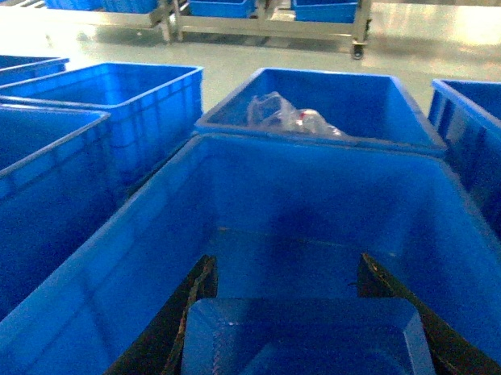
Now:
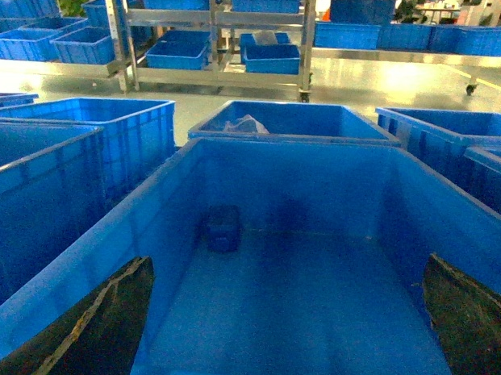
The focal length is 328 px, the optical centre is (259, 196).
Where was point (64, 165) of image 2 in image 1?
[61, 165]
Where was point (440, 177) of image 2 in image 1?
[477, 225]
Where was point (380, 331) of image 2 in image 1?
out of view
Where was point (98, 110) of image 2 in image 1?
[126, 77]
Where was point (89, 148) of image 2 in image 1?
[92, 141]
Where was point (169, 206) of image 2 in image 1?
[150, 232]
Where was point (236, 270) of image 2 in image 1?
[234, 287]
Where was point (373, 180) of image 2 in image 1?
[403, 194]
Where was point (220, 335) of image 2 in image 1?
hidden
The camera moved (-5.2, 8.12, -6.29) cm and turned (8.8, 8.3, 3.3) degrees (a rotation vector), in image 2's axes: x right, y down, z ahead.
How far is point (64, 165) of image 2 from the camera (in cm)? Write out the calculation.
Same point in image 1: (61, 165)
Lens distortion: small
Without the rotation = (61, 165) rotated by (-8.8, -8.3, -3.3) degrees = (-11, 229)
Shift in x = -11 − 64 = -75 px
Pixels from centre = -11 − 259 = -270 px
Depth = (focal length × move right − pixels from centre × move ahead) ÷ shift = (328 × (-5.2) − (-270) × (-6.29)) ÷ (-75) = (-1705.6 − 1698.3) ÷ (-75) = -3403.9 ÷ (-75) = 45.4 cm
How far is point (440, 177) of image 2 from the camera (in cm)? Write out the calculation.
Same point in image 1: (477, 225)
Lens distortion: small
Without the rotation = (477, 225) rotated by (-8.8, -8.3, -3.3) degrees = (420, 262)
Shift in y = 262 − 177 = 85 px
Pixels from centre = 262 − 196 = 66 px
Depth = (focal length × move down − pixels from centre × move ahead) ÷ shift = (328 × 8.12 − 66 × (-6.29)) ÷ 85 = (2663.36 − (-415.14)) ÷ 85 = 3078.5 ÷ 85 = 36.2 cm
